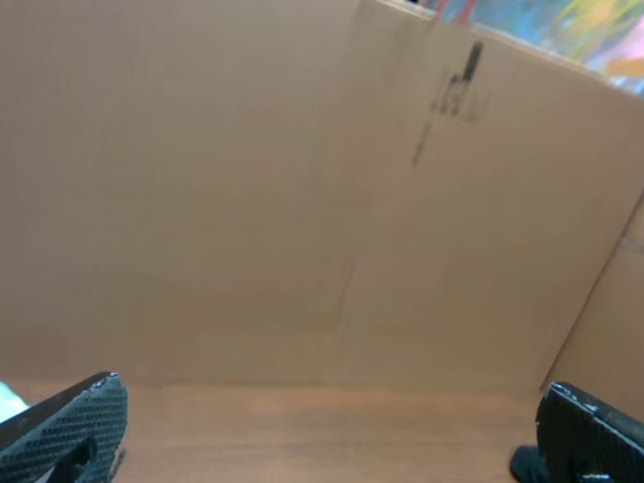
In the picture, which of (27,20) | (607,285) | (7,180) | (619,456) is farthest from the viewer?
(607,285)

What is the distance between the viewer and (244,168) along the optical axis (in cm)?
71.6

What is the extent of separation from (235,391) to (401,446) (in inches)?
13.99

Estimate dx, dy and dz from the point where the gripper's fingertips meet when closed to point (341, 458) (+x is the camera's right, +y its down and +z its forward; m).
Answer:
(0.034, 0.367, 0.707)

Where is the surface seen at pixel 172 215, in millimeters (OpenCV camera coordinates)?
(-244, -43, 720)

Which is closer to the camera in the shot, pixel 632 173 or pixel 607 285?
pixel 632 173

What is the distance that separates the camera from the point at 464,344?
3.419 ft

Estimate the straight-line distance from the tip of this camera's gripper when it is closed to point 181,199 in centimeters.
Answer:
66.6

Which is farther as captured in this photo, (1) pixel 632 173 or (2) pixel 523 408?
(2) pixel 523 408

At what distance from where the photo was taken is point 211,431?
2.581 ft

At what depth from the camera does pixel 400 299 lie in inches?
36.49

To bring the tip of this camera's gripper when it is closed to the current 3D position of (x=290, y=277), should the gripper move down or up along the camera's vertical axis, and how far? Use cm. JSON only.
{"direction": "down", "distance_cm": 3.4}

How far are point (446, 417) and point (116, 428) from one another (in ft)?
3.348

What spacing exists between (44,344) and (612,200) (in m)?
1.188

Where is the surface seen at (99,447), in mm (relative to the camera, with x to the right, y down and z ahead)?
(-44, 41, 87)

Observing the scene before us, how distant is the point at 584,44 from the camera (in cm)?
103.8

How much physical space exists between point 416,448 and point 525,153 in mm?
630

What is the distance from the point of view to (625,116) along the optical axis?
2.854 feet

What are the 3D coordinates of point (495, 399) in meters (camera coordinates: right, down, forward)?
(0.450, 0.408, 1.109)

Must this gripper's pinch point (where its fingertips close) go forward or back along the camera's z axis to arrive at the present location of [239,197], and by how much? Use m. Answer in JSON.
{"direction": "forward", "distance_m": 0.641}

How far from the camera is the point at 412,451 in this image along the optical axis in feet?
2.839

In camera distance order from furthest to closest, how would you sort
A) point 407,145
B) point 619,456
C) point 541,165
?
point 541,165
point 407,145
point 619,456

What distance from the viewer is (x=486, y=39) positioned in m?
0.725

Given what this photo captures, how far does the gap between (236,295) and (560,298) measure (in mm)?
789

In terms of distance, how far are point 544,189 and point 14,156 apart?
94.1cm

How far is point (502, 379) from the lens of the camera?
113.9 cm

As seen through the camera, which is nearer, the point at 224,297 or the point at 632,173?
the point at 224,297
